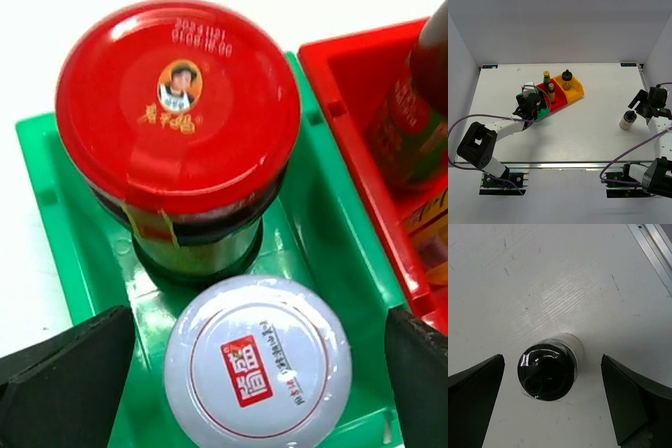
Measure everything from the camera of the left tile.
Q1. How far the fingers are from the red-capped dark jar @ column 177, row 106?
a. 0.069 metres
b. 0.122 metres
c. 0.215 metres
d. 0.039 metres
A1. a

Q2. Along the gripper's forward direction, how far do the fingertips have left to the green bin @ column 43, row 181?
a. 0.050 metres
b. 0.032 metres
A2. a

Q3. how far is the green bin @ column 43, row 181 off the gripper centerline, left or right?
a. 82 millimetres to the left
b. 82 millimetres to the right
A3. a

